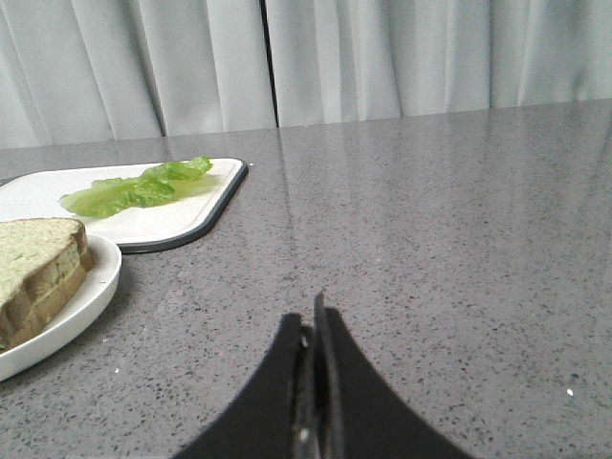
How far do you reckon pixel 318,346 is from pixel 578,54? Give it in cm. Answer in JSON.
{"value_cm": 77.7}
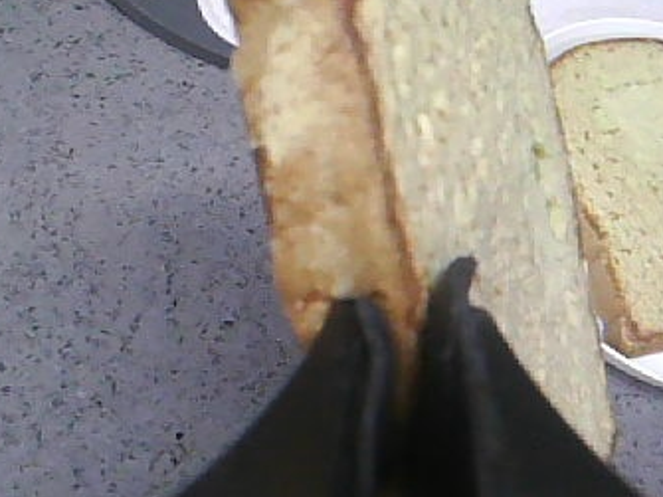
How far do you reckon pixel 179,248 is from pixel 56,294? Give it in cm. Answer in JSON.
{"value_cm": 4.4}
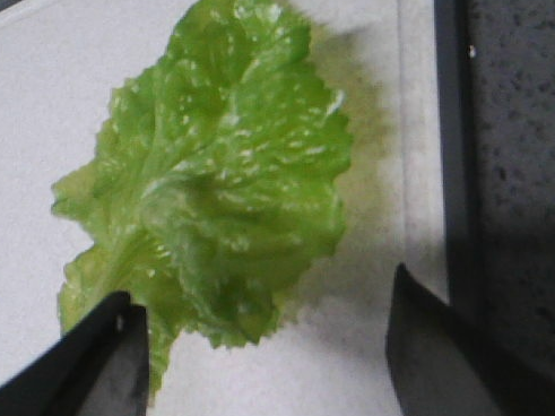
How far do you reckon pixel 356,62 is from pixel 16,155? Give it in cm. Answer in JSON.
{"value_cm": 18.1}
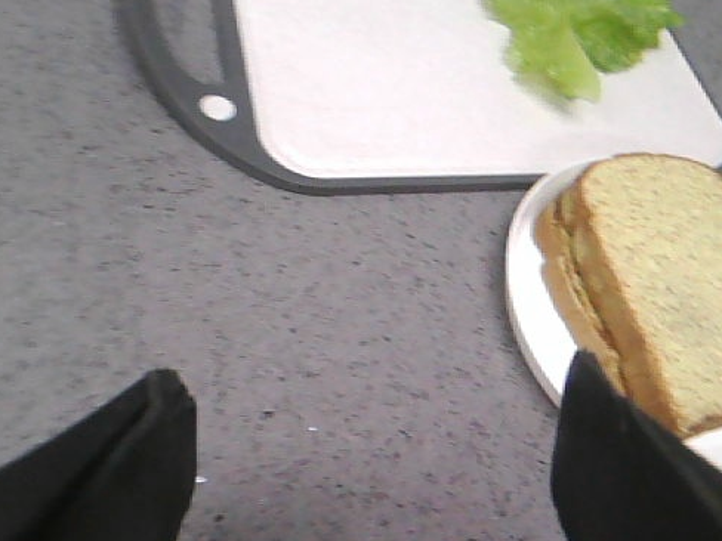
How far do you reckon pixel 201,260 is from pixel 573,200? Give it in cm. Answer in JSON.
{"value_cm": 17.5}
